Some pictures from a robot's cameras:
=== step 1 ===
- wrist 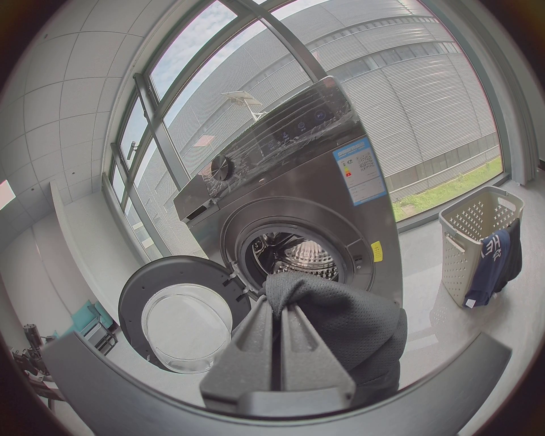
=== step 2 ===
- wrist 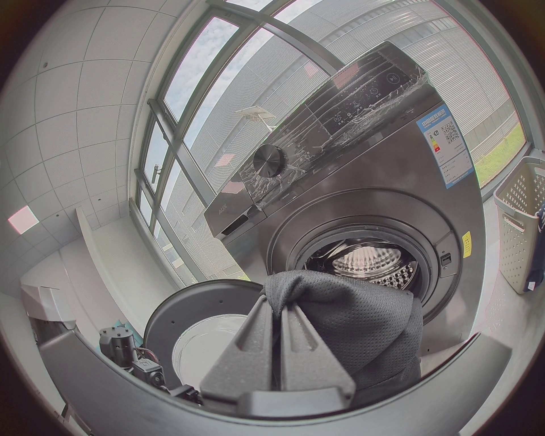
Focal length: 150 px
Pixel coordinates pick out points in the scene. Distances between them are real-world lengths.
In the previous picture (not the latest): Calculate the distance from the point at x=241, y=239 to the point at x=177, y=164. roughly 140.3 centimetres
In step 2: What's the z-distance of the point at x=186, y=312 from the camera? 27.0 centimetres, roughly.
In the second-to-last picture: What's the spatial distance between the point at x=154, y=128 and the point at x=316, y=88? ~180.2 centimetres
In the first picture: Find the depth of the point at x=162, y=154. The depth is 122.1 centimetres.
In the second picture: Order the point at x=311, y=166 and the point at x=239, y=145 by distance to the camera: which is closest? That's the point at x=311, y=166.
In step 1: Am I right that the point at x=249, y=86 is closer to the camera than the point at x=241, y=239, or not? No.
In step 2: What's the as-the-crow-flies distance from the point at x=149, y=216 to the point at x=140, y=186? approx 71.9 centimetres
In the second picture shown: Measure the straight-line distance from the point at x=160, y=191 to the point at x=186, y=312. I'd say 249.5 centimetres.
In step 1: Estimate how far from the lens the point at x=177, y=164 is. Its depth is about 131.0 centimetres.
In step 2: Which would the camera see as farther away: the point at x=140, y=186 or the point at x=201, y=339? Probably the point at x=140, y=186.
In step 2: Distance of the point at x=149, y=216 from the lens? Approximately 261.0 centimetres.
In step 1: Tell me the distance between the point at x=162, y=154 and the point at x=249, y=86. The distance is about 106.7 centimetres.
